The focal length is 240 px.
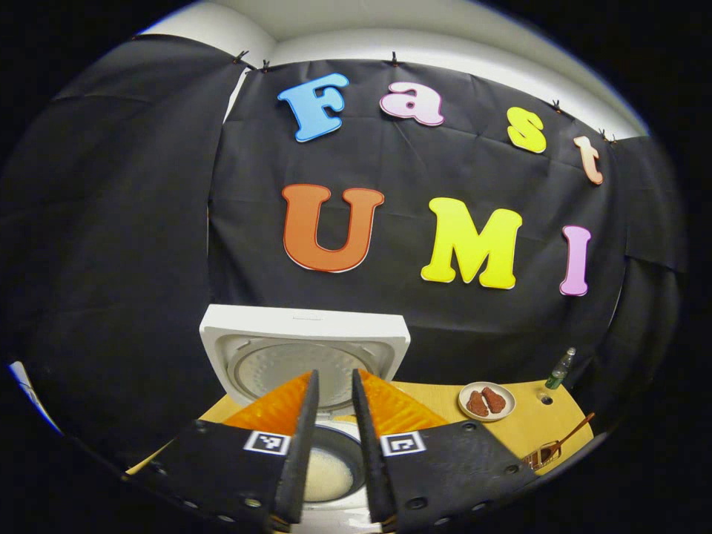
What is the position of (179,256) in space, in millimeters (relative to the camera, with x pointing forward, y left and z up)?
(555, 516, 36)

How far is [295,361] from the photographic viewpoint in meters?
0.228

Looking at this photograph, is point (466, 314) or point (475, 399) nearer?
point (475, 399)

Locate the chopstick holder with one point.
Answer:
(542, 454)

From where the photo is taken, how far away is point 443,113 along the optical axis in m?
0.585

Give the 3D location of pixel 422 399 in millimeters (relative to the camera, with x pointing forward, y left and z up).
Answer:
(538, -188, -411)

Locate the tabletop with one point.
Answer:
(531,423)

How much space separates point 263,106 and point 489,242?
0.933 metres

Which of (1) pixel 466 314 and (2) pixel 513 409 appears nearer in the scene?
(2) pixel 513 409

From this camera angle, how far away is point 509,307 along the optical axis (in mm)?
653

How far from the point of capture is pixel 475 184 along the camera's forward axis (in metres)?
0.627

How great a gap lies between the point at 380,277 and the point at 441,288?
19.1 cm

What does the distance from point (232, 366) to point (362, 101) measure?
872mm

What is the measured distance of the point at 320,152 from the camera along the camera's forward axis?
661 millimetres

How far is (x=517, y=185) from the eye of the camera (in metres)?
0.598

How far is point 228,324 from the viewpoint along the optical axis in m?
0.193

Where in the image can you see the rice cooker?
(308, 356)

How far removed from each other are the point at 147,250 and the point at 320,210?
526 millimetres

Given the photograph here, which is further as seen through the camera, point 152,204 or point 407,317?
point 407,317

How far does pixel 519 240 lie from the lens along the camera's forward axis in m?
0.629
